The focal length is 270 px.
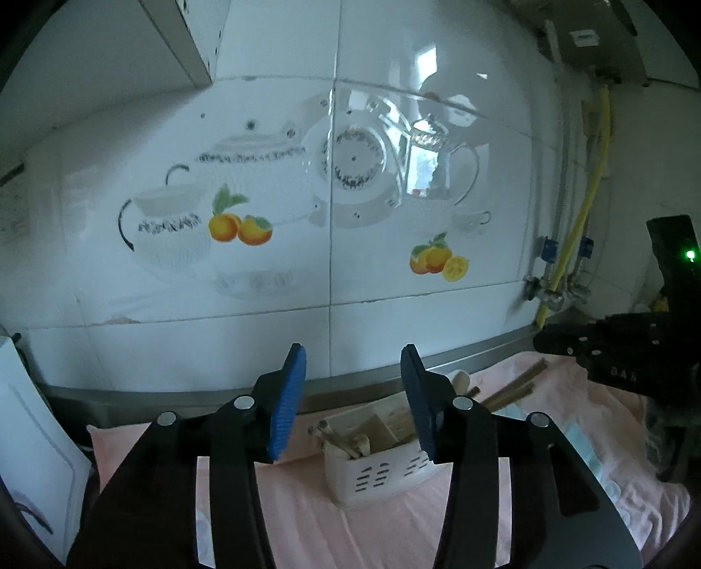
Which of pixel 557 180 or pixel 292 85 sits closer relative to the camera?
pixel 292 85

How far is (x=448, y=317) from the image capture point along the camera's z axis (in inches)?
15.15

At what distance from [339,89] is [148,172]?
0.693 ft

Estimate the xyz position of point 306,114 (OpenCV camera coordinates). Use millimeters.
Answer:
(-46, -167, 226)

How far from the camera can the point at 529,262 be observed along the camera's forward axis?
0.412 m

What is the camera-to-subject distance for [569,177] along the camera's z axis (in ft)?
1.247

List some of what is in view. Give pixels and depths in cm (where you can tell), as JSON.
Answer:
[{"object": "pink cloth", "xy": [307, 517]}, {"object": "white appliance", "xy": [31, 438]}, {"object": "white slotted utensil holder", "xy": [377, 471], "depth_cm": 23.0}]

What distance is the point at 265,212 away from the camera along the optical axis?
25.1 centimetres

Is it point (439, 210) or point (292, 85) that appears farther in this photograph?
point (439, 210)

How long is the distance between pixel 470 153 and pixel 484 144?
0.031 meters

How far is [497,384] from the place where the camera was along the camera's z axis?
1.445 feet

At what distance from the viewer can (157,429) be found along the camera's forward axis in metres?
0.062

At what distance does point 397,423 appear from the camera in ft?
0.967

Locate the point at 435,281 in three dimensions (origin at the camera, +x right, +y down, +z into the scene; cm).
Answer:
(11.1, -0.2, 35.1)

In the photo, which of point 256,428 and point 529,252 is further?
point 529,252

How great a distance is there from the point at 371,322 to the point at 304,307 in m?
0.090

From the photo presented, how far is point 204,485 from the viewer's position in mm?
252

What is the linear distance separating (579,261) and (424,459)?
0.500 metres
